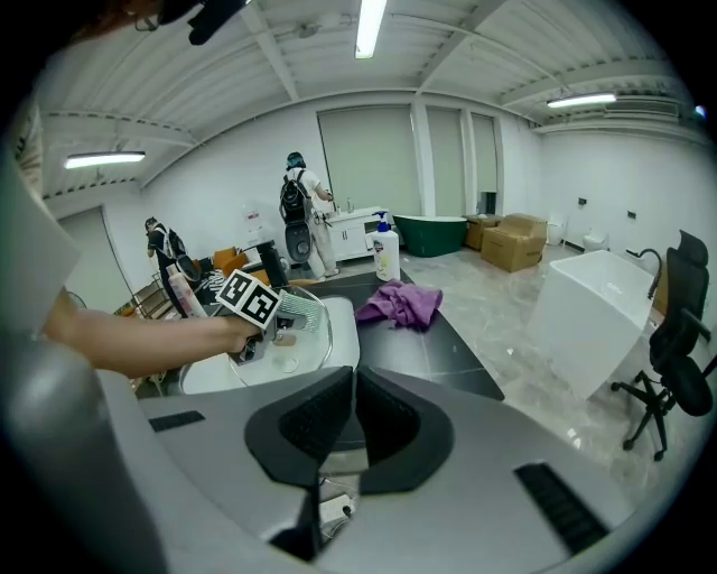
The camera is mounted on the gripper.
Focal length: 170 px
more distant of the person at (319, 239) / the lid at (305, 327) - The person.
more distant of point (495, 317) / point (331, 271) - Point (331, 271).
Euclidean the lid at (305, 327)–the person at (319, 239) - 193 cm.
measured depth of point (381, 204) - 279 cm.
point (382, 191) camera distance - 269 cm.
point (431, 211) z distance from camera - 277 cm.
